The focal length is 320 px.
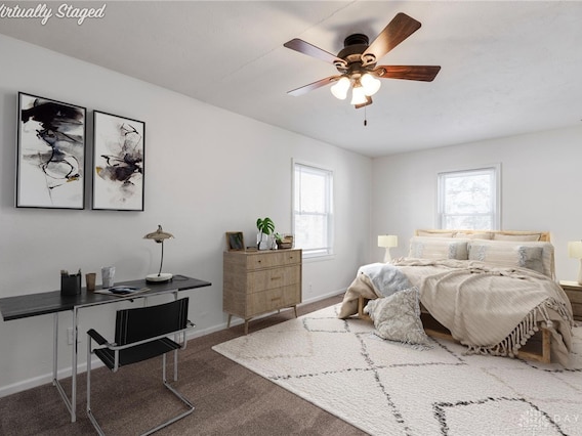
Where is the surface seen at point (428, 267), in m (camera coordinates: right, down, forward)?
(1.72, 0.62, 3.95)

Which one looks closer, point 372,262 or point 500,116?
point 500,116

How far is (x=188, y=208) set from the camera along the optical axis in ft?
11.8

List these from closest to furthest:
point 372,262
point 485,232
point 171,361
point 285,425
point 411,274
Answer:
point 285,425 → point 171,361 → point 411,274 → point 485,232 → point 372,262

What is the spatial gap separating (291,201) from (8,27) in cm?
336

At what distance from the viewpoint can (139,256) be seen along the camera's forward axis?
10.5ft

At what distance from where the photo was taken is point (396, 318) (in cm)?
342

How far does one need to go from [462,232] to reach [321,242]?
232cm

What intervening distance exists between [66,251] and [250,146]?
7.73 ft

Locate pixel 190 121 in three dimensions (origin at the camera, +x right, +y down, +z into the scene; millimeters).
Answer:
(-1112, -1073, 3629)

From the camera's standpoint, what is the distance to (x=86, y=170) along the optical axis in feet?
9.43

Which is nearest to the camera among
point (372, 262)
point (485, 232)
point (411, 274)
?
point (411, 274)

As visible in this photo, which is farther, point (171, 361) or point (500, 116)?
point (500, 116)

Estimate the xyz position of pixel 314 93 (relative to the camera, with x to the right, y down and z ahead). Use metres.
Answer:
(0.25, -1.33, 3.43)

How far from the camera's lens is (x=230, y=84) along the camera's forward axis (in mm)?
3277

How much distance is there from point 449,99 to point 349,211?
2.86 m

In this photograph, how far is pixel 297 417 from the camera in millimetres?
2143

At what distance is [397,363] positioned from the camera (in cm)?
284

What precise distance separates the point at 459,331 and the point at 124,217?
346 centimetres

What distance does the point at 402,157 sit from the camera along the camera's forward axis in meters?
6.16

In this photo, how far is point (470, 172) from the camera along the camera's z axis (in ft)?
17.6

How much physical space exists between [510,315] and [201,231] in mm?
3242
